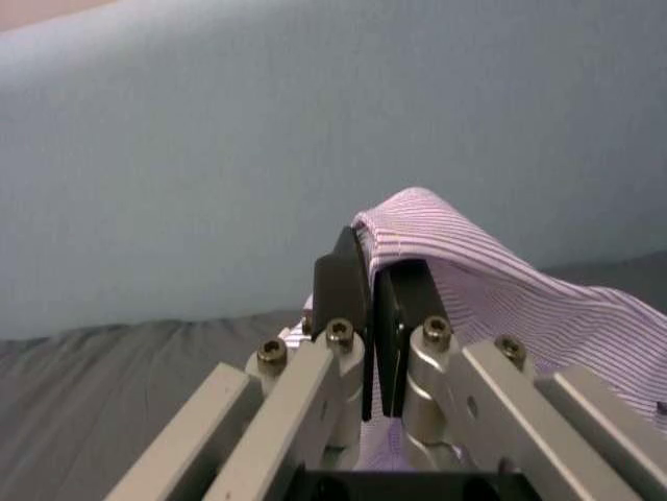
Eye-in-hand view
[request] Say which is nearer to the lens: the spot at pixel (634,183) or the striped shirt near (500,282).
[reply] The striped shirt near (500,282)
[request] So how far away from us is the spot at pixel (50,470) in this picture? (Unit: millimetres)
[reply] 432 mm
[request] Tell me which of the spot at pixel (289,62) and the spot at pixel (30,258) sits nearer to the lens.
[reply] The spot at pixel (289,62)
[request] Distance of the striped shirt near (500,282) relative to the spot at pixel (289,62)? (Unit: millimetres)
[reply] 361 mm
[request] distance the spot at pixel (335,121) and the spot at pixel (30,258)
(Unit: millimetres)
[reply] 567 mm
